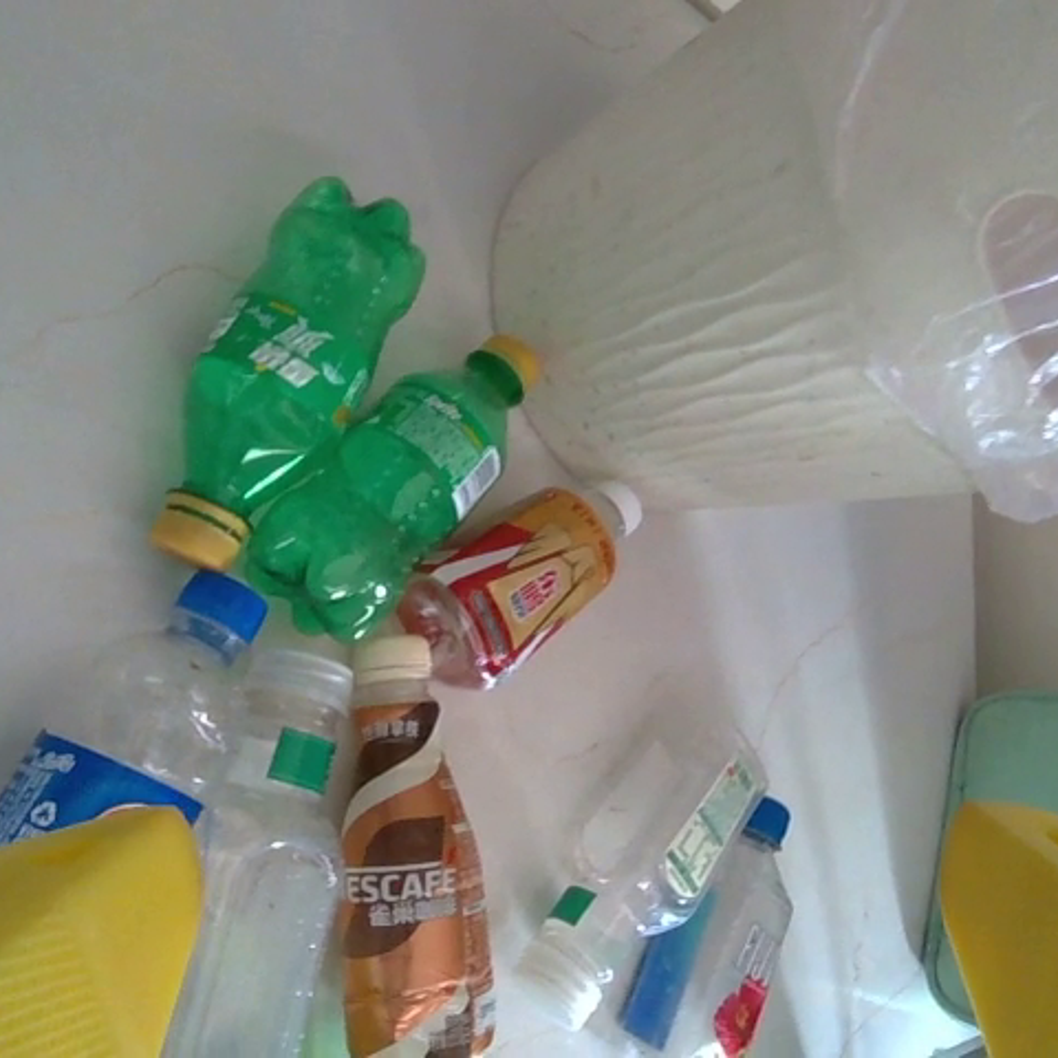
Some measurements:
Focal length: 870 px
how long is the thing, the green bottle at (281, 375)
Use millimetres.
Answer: 161
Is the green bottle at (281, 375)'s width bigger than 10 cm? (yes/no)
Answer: No
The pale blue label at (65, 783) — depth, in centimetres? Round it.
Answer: 26
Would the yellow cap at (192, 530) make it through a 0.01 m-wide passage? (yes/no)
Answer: No
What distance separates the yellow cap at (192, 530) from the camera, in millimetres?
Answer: 301
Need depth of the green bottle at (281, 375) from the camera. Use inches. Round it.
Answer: 12
